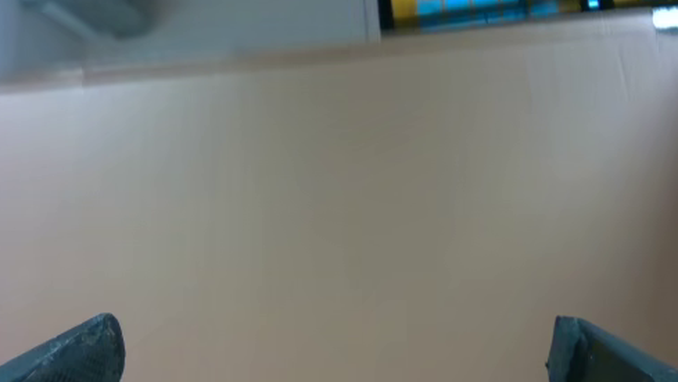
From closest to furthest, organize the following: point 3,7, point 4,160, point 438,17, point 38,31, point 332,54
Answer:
point 332,54
point 4,160
point 438,17
point 3,7
point 38,31

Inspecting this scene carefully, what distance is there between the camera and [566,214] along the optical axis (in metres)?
0.633

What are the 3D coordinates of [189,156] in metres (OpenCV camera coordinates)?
(-0.247, -0.058, 0.744)

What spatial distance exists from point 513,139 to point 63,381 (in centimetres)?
67.0

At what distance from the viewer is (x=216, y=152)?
0.737 meters

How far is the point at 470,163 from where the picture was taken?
26.25 inches

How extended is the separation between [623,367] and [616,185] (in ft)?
2.148

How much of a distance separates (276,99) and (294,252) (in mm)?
250

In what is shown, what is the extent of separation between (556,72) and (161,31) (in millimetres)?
1773

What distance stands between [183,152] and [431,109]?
0.410 metres

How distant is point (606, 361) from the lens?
79 millimetres

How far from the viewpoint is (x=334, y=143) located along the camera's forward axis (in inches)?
27.83

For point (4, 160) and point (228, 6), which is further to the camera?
point (228, 6)

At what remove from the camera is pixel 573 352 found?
89 millimetres

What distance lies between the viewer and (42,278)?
0.748 meters

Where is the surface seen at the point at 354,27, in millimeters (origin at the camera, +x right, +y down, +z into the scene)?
(63, -665, 1798)

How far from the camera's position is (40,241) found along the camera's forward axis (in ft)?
2.493

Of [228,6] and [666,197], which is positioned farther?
[228,6]

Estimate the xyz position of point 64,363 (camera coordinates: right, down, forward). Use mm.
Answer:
(-46, 28, 76)

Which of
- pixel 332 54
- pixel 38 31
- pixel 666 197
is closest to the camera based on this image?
pixel 666 197

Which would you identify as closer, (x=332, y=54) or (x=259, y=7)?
(x=332, y=54)

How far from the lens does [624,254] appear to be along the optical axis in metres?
0.613

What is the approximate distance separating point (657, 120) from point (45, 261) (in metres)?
0.980
